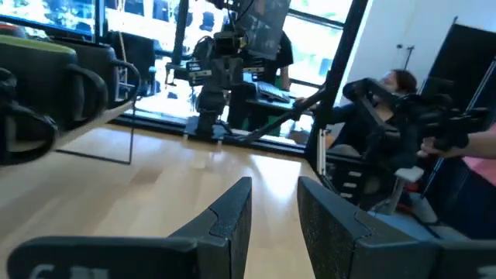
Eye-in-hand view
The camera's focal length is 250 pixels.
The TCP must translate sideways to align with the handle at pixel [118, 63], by 218 millimeters to the left.
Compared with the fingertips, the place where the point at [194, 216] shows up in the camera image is lower.
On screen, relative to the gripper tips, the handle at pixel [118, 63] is higher.
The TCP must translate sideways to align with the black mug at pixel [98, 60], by 232 millimeters to the left.
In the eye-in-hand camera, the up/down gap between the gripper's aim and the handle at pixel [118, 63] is 39 millimeters up.
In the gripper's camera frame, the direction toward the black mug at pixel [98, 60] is up.
